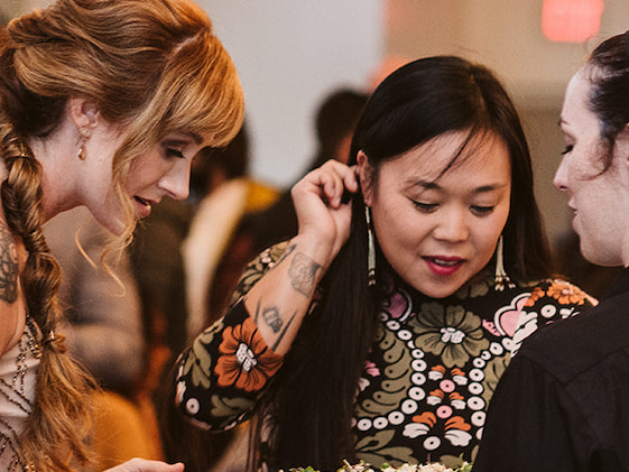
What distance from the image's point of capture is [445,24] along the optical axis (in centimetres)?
1088

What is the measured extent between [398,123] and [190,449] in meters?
0.51

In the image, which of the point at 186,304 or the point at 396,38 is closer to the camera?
the point at 186,304

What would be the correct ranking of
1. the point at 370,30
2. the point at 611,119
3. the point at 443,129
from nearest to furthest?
the point at 611,119 < the point at 443,129 < the point at 370,30

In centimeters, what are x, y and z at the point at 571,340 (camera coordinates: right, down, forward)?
(24, 10, 176)

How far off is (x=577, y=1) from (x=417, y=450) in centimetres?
873

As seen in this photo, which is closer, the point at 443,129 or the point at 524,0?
the point at 443,129

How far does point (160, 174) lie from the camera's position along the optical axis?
6.60 ft

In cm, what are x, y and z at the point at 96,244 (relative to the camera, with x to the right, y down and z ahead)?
(-51, 2, 448)

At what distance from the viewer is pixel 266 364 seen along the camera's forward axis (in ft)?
7.76

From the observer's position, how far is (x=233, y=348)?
2369 millimetres

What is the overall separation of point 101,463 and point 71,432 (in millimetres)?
205

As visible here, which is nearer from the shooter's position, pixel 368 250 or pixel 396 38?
pixel 368 250

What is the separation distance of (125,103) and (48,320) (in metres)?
0.24

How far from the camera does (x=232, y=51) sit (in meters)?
9.70

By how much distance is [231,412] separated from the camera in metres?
2.38

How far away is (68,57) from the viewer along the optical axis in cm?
195

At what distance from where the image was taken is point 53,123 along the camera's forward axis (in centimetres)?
198

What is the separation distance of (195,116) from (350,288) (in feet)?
1.66

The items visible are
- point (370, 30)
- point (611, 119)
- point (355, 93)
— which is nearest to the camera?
point (611, 119)

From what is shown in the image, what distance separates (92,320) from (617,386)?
2779 mm

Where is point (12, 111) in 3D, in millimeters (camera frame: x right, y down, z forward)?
(-311, -128, 1977)

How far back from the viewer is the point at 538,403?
174 centimetres
